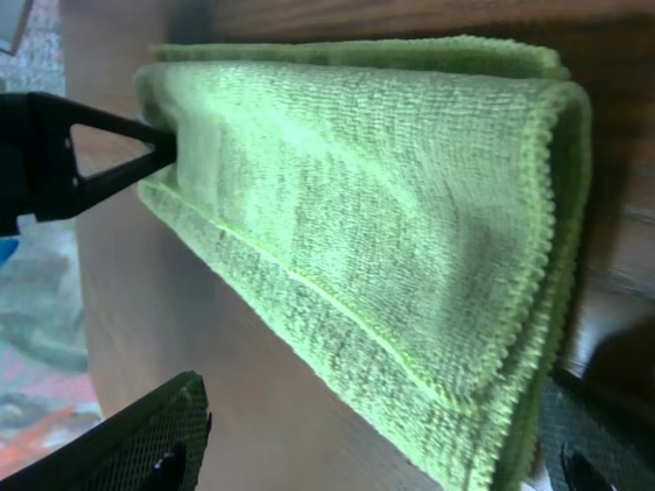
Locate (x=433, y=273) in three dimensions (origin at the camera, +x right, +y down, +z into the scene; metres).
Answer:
(0.028, 0.007, 0.113)

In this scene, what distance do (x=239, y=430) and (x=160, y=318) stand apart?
6.69 inches

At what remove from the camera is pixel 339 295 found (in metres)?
0.151

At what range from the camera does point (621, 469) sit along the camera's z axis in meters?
0.062

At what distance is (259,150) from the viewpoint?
0.187 metres

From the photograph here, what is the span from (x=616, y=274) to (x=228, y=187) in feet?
0.569

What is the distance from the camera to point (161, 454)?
0.258 ft

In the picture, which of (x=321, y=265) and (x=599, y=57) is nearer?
(x=599, y=57)

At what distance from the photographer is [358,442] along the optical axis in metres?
0.168

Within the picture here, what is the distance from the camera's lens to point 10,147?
0.233 m

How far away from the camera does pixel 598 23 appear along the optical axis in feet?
0.271

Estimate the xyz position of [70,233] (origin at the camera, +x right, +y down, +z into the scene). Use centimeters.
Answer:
(-59.1, -2.7, 107.5)

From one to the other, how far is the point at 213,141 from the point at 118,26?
10.93 inches

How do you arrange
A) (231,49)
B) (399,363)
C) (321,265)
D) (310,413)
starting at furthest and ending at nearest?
1. (231,49)
2. (310,413)
3. (321,265)
4. (399,363)

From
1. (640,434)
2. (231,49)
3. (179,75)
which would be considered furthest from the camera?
(179,75)

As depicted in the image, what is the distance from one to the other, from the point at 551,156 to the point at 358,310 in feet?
0.252

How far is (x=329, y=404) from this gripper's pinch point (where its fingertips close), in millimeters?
93

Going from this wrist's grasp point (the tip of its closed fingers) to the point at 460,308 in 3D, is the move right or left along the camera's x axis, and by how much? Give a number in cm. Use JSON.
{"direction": "right", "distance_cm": 2.4}

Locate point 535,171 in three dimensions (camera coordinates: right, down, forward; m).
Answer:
(0.039, -0.014, 0.079)

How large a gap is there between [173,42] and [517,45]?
0.261 metres

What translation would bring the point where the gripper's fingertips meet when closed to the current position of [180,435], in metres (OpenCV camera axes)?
(-0.036, 0.001, -0.009)

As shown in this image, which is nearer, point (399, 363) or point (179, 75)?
point (399, 363)

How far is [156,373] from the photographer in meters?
0.436

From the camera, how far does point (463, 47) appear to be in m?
0.107

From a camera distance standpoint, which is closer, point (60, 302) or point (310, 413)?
point (310, 413)

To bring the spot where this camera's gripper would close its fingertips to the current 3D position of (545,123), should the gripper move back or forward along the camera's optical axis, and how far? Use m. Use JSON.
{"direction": "back", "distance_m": 0.019}

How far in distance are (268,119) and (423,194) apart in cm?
8.4
